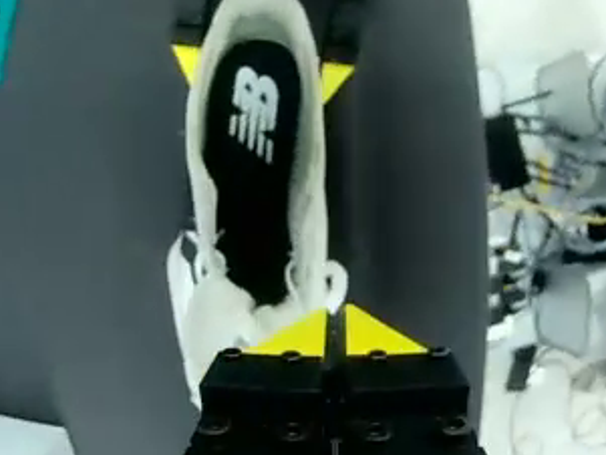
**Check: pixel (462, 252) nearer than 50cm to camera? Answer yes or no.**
Yes.

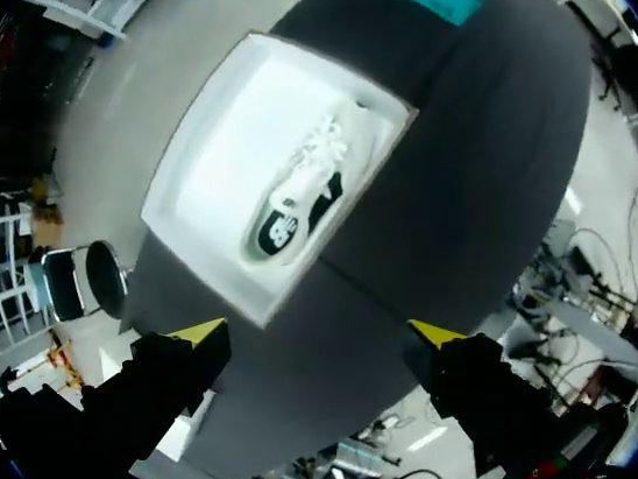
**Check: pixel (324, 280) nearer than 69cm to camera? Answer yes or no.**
Yes.

